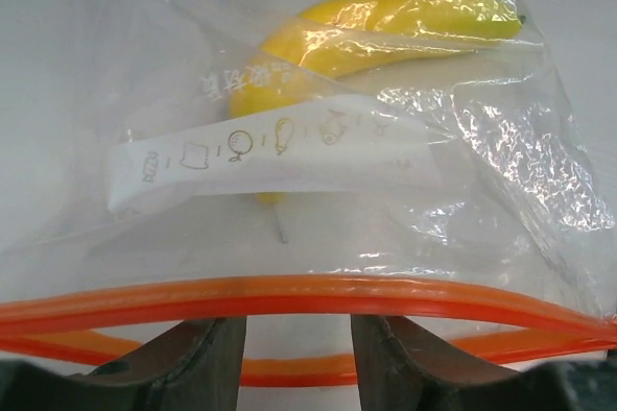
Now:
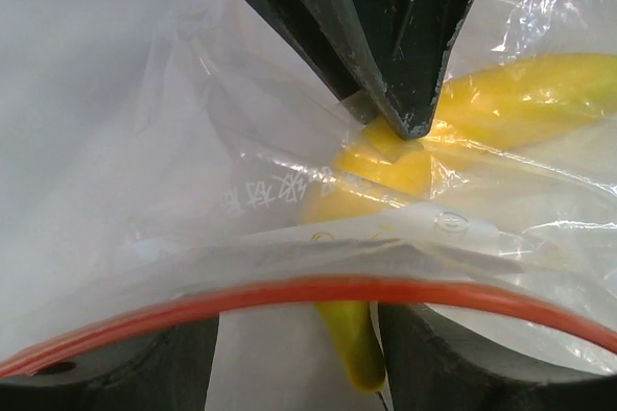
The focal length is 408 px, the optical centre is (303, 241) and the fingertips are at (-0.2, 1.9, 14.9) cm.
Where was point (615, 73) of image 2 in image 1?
[499, 12]
